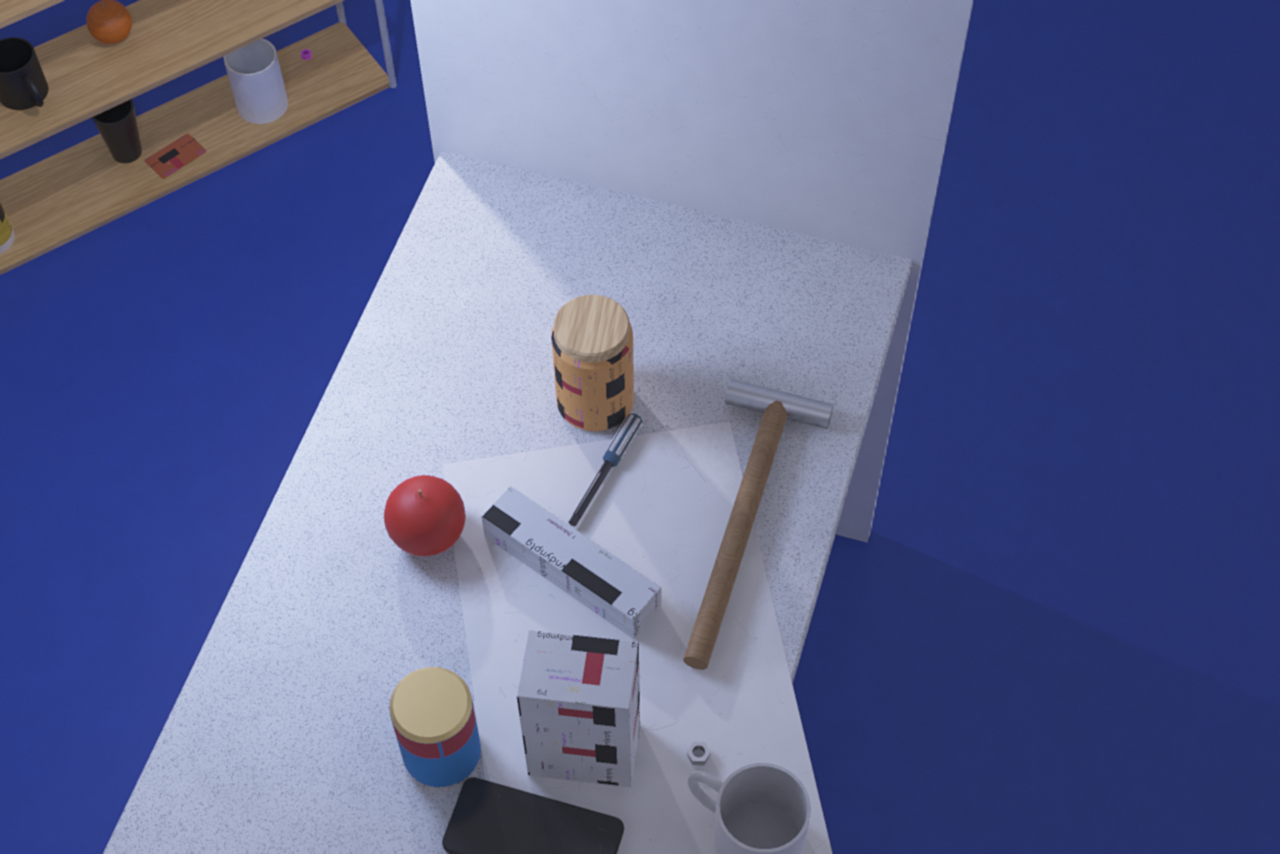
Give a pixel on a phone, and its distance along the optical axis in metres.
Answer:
(525, 824), 1.701 metres

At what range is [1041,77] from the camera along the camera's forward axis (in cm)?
306.9

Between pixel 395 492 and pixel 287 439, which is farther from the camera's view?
pixel 287 439

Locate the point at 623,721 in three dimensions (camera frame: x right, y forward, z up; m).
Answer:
(-0.014, 1.606, -0.254)

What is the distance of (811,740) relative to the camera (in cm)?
243.0

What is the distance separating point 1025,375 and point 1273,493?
1.263 feet

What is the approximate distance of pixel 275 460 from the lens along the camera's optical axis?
2672mm

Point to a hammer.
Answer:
[747,502]

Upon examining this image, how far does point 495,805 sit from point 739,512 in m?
0.380

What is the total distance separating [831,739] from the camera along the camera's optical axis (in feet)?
7.974

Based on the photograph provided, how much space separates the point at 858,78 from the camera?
1.863 m

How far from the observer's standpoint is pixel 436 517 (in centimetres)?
181.1

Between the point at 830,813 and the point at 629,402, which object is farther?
the point at 830,813

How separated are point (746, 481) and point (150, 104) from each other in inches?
62.61

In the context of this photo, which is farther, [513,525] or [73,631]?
[73,631]

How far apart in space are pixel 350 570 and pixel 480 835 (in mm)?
314

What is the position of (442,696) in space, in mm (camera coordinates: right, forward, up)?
(-176, 1661, -240)

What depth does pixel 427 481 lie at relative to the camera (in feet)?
6.001

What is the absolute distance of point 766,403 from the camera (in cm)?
193.5
